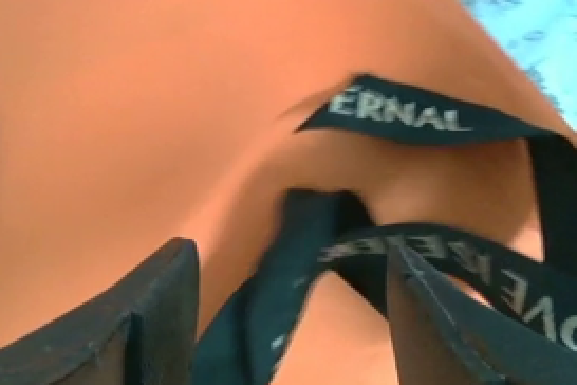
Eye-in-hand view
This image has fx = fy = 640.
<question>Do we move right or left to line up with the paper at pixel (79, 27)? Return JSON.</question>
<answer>{"estimate": "left"}</answer>
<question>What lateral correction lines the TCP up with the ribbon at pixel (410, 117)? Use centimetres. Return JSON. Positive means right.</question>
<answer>{"right_cm": 3.8}</answer>
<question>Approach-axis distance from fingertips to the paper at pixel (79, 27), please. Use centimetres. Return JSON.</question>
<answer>{"estimate_cm": 7.2}</answer>
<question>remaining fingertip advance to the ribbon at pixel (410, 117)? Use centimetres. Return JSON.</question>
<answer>{"estimate_cm": 6.7}</answer>
